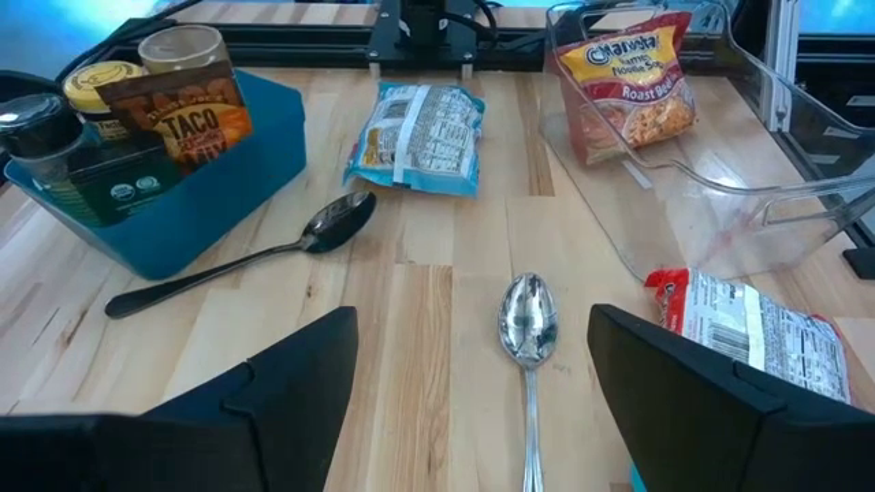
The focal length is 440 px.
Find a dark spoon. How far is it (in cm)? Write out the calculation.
Pixel: (234, 267)
Edges: (122, 318), (375, 206)
Size in the image = √((375 - 122)² + (318 - 206)²) = 277 px
Real size ≈ 19.2 cm
Distance = focal length × real size / size in the image = 440 × 19.2 / 277 = 30.5 cm
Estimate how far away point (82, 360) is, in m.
0.284
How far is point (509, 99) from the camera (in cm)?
48.8
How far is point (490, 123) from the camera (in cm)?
45.6
